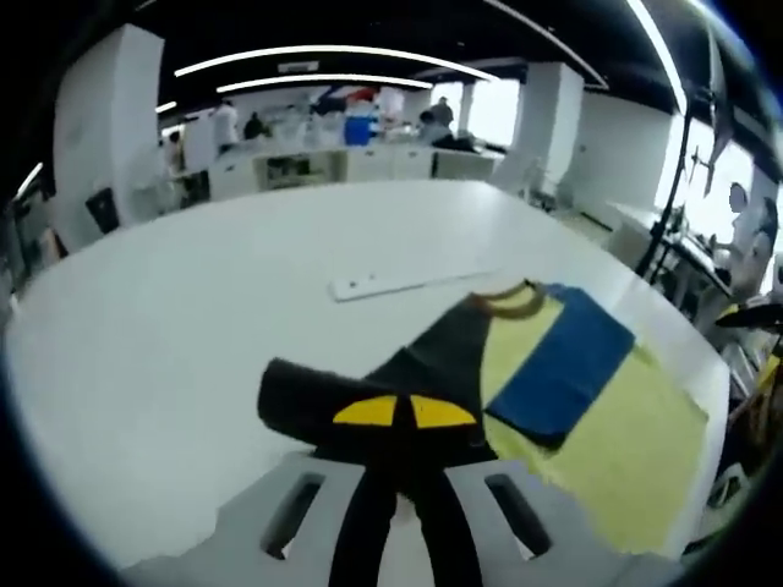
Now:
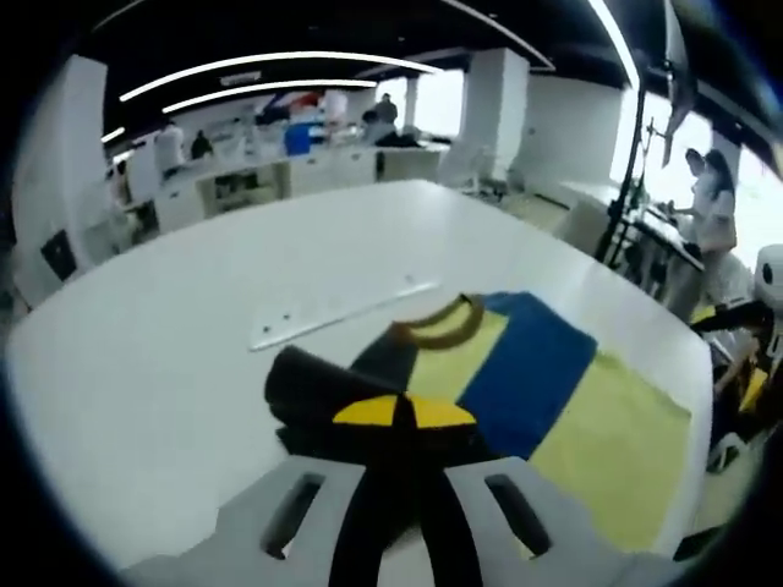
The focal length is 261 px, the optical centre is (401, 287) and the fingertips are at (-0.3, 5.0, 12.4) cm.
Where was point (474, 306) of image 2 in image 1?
[537, 290]
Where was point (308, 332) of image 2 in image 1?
[392, 291]
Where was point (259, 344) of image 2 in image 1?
[345, 296]
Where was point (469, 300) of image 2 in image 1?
[532, 285]
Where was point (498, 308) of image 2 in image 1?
[556, 295]
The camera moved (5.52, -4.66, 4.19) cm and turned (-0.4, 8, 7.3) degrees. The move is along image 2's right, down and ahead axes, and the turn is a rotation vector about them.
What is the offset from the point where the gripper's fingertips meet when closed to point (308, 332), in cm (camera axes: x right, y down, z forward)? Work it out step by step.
Same point in image 1: (392, 291)
Lens distortion: too large to triangulate
Estimated depth ≈ 30.5 cm
Right of the camera ≈ -11.4 cm
Down from the camera ≈ 5.5 cm
Offset = (right, down, depth) - fingertips = (-11.4, 5.5, 30.5) - (-0.3, 5.0, 12.4) = (-11.1, 0.5, 18.1) cm
Between the fingers? no
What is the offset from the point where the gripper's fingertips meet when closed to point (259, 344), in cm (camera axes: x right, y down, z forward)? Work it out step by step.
Same point in image 1: (345, 296)
Lens distortion: too large to triangulate
Estimated depth ≈ 27.9 cm
Right of the camera ≈ -17.2 cm
Down from the camera ≈ 6.9 cm
Offset = (right, down, depth) - fingertips = (-17.2, 6.9, 27.9) - (-0.3, 5.0, 12.4) = (-16.9, 1.9, 15.5) cm
Between the fingers? no
